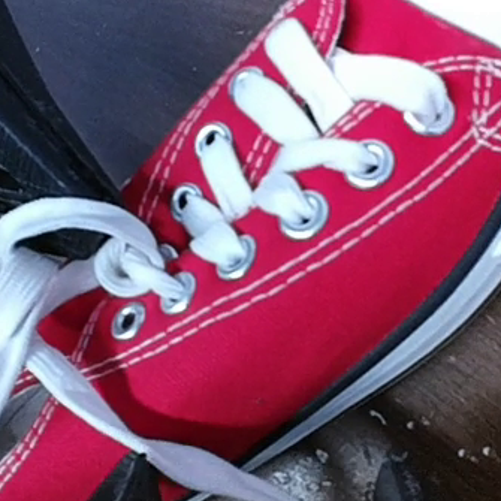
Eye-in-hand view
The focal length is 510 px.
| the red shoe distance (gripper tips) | 6.5 centimeters |
